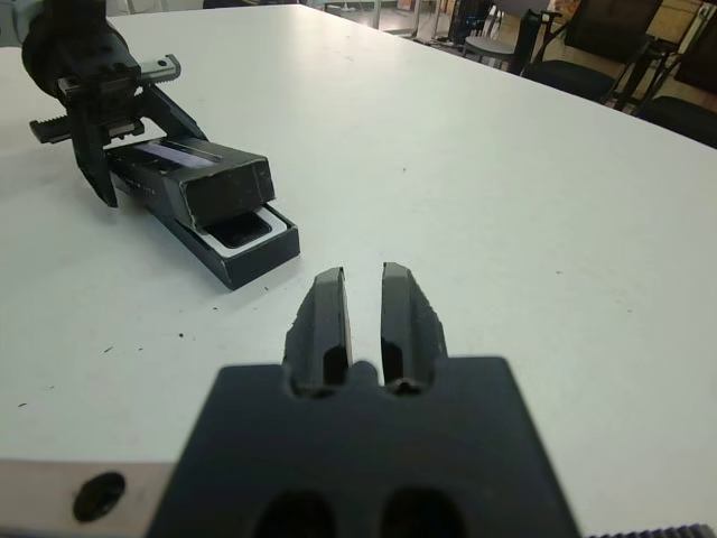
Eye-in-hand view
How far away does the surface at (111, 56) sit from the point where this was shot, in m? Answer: 0.207 m or so.
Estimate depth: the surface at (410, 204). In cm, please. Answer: It's about 26.5 cm away.
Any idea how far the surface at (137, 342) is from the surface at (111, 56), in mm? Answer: Roughly 188 mm in a straight line.
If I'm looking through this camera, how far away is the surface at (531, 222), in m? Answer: I'd estimate 0.263 m.
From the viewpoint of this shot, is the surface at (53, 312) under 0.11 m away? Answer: No
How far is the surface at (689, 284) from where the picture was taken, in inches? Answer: The depth is 9.0 in.
